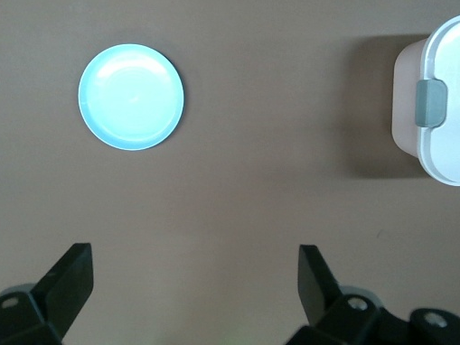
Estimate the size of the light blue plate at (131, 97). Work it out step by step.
Actual size: about 18.5 cm
Opposite edges: (131, 44), (131, 150)
Apparent size = 150 - 44 = 106 px
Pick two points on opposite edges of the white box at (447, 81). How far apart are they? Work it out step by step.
Actual size: about 22.2 cm
Opposite edges: (447, 22), (447, 183)
Apparent size = 183 - 22 = 161 px
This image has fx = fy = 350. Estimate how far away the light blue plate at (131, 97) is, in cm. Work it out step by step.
Depth = focal length * actual size / apparent size = 350 * 18.5 / 106 = 61.1 cm
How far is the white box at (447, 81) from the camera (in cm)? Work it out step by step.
Depth = focal length * actual size / apparent size = 350 * 22.2 / 161 = 48.3 cm
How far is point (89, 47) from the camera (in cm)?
61.5
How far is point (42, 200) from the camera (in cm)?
65.5
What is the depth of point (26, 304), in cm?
10.4
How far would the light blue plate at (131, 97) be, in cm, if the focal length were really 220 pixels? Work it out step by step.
Depth = focal length * actual size / apparent size = 220 * 18.5 / 106 = 38.4 cm
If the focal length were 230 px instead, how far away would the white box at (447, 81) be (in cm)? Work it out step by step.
Depth = focal length * actual size / apparent size = 230 * 22.2 / 161 = 31.7 cm
